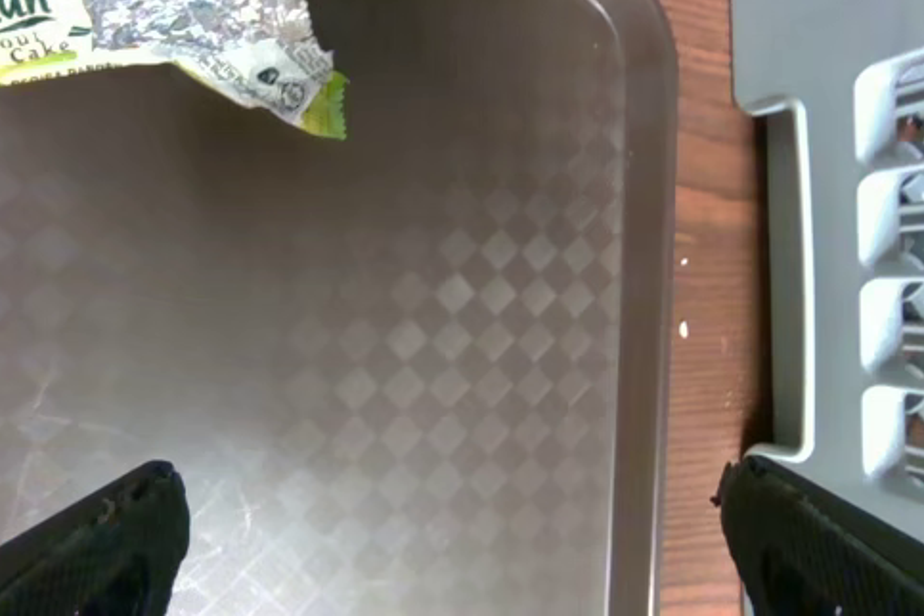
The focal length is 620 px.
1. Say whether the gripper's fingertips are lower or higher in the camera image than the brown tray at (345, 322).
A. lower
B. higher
A
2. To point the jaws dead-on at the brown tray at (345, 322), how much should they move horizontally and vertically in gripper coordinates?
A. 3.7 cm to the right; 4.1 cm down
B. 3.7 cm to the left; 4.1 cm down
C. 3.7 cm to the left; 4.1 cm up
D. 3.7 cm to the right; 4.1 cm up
B
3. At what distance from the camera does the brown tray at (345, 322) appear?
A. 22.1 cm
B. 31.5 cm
A
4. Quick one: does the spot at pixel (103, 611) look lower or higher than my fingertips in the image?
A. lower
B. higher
A
